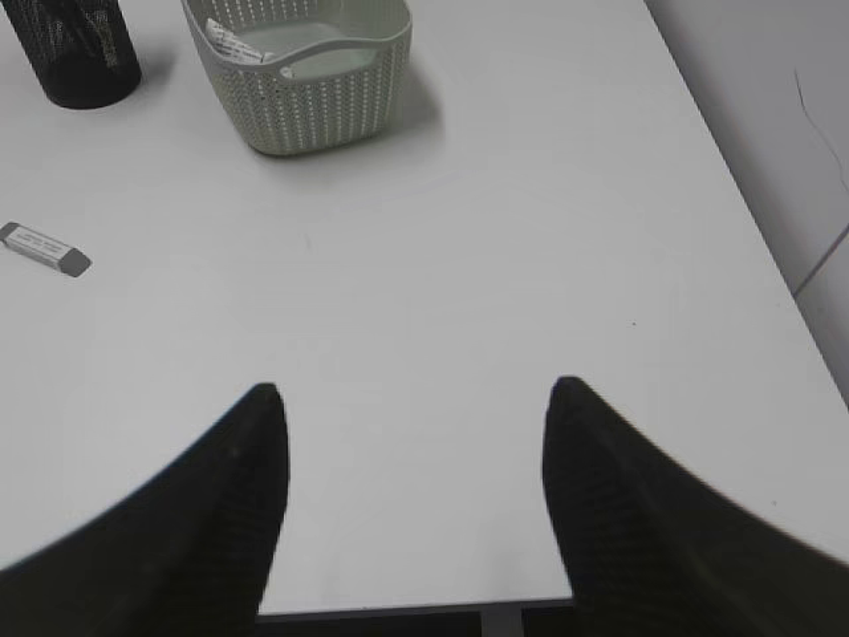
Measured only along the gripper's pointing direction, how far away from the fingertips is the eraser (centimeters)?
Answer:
30.9 cm.
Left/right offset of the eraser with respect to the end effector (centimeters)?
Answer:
Left by 25.3 cm.
